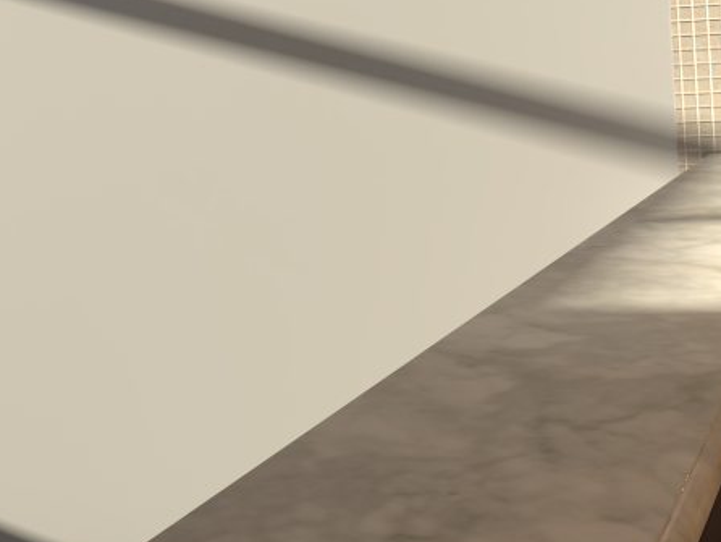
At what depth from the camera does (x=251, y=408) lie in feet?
12.4

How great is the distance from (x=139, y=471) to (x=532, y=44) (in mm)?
1564

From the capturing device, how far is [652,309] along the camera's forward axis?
4.84ft

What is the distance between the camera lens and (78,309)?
12.9ft

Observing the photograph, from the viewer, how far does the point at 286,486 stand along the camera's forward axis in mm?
977

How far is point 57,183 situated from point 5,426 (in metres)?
0.70

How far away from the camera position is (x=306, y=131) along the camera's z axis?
3.60 metres

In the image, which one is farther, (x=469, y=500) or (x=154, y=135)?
(x=154, y=135)

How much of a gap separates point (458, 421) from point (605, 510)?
0.24 meters

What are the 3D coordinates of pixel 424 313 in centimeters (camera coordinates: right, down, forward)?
(16, 10, 356)

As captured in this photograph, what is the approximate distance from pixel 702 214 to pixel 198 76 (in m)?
1.81

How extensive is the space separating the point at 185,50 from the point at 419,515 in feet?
9.57

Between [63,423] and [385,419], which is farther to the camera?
[63,423]

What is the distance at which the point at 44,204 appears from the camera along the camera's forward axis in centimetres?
391

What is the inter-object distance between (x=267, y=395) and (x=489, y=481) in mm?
2827

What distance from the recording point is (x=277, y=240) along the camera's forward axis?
3675mm

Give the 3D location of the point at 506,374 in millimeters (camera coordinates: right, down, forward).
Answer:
(126, 88, 1242)

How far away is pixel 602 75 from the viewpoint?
3.30 m

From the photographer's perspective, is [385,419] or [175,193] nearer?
[385,419]

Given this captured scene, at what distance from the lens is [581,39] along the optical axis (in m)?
3.30

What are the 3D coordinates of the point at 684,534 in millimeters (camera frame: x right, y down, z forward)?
(190, 153, 849)

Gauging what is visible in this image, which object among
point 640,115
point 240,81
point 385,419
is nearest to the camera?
point 385,419

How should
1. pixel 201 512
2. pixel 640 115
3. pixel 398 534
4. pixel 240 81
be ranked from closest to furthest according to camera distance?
1. pixel 398 534
2. pixel 201 512
3. pixel 640 115
4. pixel 240 81
